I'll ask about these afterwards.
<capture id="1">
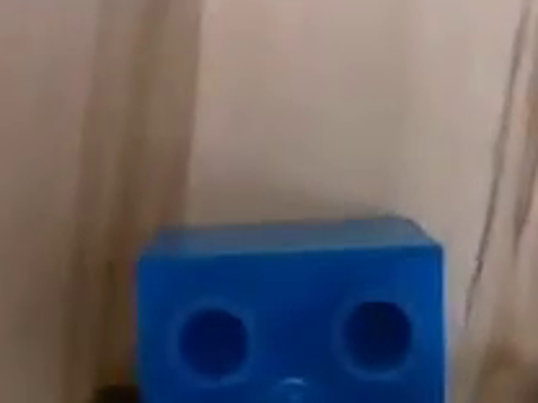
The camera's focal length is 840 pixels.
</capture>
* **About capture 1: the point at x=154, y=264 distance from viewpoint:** 7.8 cm
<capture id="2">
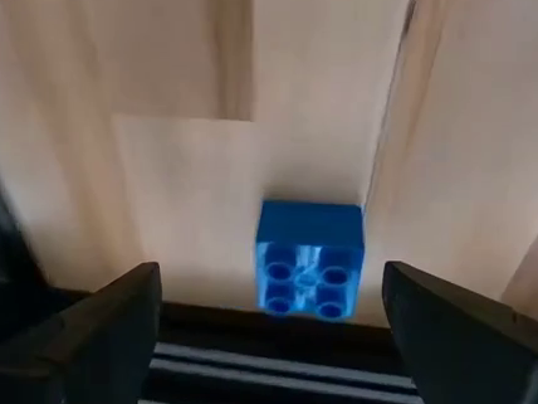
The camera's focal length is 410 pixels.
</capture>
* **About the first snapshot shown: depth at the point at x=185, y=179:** 9.7 cm
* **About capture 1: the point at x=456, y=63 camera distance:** 9.6 cm
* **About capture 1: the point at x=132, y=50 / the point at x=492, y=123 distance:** 4.1 cm
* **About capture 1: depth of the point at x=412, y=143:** 9.7 cm
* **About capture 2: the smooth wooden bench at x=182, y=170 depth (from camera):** 12.8 cm
